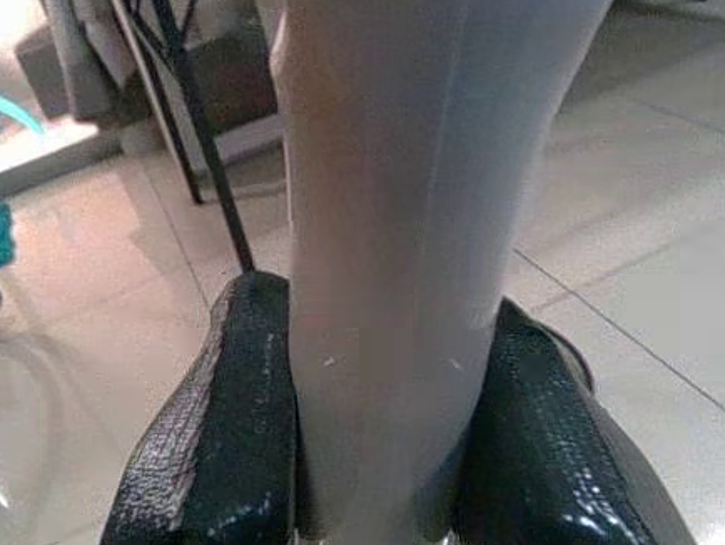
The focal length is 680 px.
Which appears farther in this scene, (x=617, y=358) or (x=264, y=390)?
(x=617, y=358)

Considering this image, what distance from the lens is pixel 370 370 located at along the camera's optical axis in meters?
0.061

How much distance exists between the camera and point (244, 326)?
68mm

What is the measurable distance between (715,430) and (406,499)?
86.0 centimetres

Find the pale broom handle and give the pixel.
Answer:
(440, 181)

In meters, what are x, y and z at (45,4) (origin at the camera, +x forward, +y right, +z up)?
(1.359, -0.665, 0.564)

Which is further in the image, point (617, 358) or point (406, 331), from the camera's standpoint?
point (617, 358)

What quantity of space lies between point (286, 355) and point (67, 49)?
1522 millimetres

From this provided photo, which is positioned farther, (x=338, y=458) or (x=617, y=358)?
(x=617, y=358)

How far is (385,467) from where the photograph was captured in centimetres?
6.8

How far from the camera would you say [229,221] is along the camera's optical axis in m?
0.921

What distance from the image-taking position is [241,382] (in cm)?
6.2

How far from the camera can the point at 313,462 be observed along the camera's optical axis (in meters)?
0.071

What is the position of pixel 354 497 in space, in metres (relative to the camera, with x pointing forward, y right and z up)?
(0.071, -0.001, -0.023)

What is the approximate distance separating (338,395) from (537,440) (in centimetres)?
1.8

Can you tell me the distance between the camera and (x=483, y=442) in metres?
0.068

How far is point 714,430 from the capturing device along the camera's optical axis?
0.817 metres
